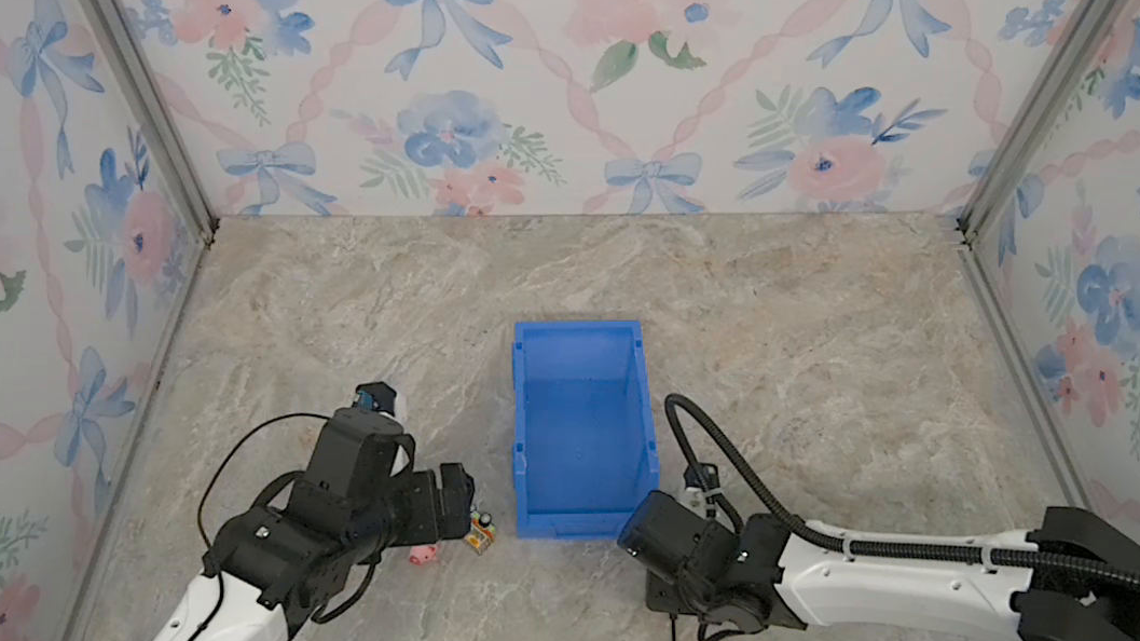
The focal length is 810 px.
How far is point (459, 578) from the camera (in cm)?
88.7
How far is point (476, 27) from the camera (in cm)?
101.4
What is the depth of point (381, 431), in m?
0.62
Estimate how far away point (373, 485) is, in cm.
62.3
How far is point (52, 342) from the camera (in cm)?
89.3
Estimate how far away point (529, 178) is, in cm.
120.4
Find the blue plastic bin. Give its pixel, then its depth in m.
(585, 447), 0.996 m
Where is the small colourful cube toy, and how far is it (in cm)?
(481, 534), 89.3 cm
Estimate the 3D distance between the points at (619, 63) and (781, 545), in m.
0.67
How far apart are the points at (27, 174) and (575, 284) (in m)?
0.67
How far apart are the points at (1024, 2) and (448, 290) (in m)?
0.82
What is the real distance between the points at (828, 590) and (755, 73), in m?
0.71
